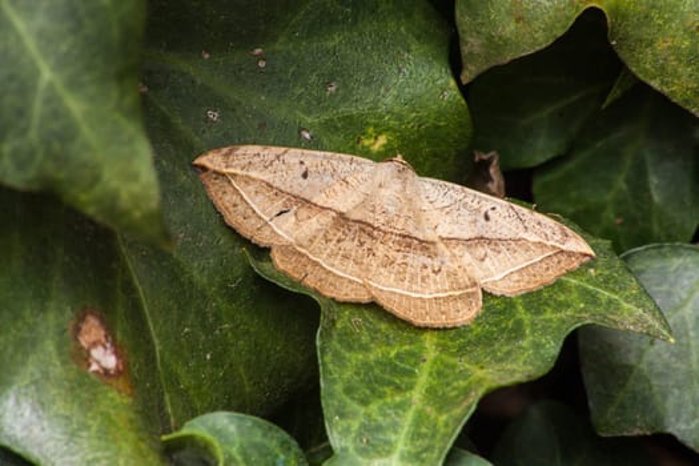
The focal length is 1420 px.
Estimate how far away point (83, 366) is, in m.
0.127
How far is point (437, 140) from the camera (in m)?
0.145
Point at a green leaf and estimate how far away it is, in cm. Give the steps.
Pixel: (215, 312)
Edges: (153, 128), (252, 413)
Span in pixels = sqrt((252 - 153)**2 + (413 - 128)**2) = 302 px
Actual span ~ 2.9 cm
Distance from the camera = focal length * actual span / span in pixels = 1420 * 2.9 / 302 = 13.6 cm
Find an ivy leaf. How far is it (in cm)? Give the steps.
Pixel: (630, 173)
Edges: (549, 211), (698, 133)
Span in pixels = sqrt((698 - 549)**2 + (211 - 133)**2) = 168 px
Actual span ~ 1.9 cm
Distance from the camera = focal length * actual span / span in pixels = 1420 * 1.9 / 168 = 16.1 cm
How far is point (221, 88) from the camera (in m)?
0.137
